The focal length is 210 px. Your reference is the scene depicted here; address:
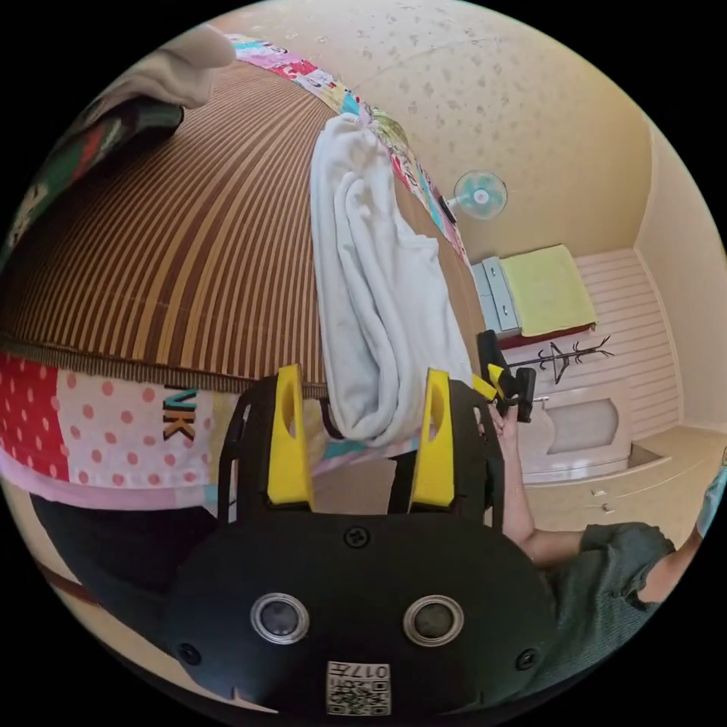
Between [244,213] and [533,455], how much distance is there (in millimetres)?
2987

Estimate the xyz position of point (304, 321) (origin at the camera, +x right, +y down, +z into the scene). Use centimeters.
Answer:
(-6.4, -5.1, 20.6)

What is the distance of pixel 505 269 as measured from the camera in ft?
6.83

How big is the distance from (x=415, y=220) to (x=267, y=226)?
0.65 meters

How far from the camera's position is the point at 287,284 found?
0.639 feet

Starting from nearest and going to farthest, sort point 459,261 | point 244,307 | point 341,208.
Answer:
point 244,307, point 341,208, point 459,261

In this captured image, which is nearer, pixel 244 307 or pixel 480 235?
pixel 244 307

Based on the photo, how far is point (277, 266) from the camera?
0.620ft

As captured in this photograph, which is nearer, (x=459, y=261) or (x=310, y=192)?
(x=310, y=192)

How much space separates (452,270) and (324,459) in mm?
976

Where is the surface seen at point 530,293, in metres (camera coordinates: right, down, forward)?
(1.842, -0.883, 1.897)

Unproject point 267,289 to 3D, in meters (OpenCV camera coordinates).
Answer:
(-0.093, -0.076, 0.178)

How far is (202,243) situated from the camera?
129 millimetres

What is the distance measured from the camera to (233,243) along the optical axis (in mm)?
152

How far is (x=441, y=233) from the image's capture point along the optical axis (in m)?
0.95

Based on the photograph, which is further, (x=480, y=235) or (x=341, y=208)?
(x=480, y=235)

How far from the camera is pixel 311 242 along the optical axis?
23.2cm

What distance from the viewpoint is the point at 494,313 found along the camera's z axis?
2047mm

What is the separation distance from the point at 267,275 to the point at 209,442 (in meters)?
0.16

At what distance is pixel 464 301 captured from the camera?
0.91 meters

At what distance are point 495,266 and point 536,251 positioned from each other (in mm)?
623

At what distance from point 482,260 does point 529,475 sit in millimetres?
2648

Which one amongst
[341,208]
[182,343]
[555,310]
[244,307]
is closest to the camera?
[182,343]
